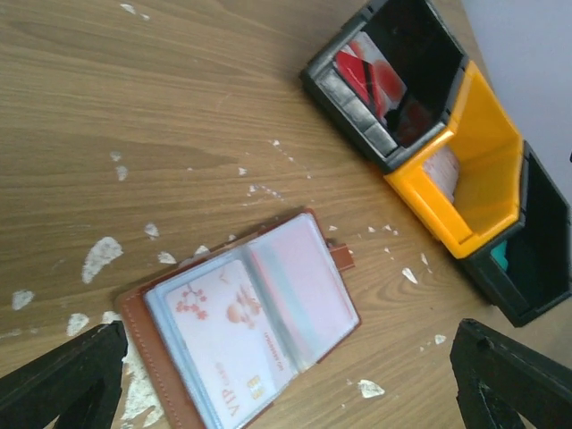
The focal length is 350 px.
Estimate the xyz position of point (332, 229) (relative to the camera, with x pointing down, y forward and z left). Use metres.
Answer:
(0.009, 0.299, -0.040)

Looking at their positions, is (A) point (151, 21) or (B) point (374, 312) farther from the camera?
(B) point (374, 312)

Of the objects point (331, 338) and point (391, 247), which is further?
point (391, 247)

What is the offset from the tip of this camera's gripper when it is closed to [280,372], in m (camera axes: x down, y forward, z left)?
(0.065, 0.129, 0.004)

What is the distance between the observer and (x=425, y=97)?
0.363 metres

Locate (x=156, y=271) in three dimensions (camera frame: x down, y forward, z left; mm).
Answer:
(31, 207, 76)

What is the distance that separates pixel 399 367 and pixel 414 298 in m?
0.068

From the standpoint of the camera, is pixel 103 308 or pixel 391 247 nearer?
pixel 103 308

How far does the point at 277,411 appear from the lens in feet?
0.744

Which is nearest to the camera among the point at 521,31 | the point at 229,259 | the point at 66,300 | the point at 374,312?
the point at 66,300

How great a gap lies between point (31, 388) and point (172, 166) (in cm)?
18.2

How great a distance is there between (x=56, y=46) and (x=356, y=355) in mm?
296

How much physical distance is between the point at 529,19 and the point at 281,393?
764 millimetres

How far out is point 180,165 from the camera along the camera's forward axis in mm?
233

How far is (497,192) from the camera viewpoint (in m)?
0.372

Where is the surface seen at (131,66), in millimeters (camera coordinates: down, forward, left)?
(-102, 233, 102)

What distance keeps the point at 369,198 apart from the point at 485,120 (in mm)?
197

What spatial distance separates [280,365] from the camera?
22.5 centimetres

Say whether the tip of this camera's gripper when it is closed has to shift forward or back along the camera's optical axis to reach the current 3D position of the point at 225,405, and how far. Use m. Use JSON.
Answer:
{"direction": "forward", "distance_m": 0.103}

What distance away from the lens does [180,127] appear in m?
0.242

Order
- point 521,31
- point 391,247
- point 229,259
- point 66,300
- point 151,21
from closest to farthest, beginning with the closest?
point 66,300 < point 229,259 < point 151,21 < point 391,247 < point 521,31

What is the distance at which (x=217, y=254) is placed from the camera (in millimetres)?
228

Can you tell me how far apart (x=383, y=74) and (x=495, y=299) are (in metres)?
0.280

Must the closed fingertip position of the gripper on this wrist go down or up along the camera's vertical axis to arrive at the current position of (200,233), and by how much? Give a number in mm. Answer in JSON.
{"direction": "up", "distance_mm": 24}

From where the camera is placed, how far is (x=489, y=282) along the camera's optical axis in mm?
365

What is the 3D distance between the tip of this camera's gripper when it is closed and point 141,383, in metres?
0.131

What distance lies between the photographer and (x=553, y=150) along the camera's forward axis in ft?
2.010
